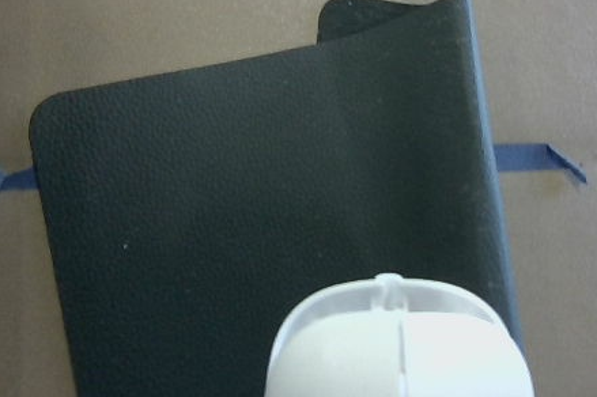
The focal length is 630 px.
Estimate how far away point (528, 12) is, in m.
0.240
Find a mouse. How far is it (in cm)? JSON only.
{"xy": [426, 339], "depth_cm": 14.1}
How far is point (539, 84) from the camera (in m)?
0.233
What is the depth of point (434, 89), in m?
0.205
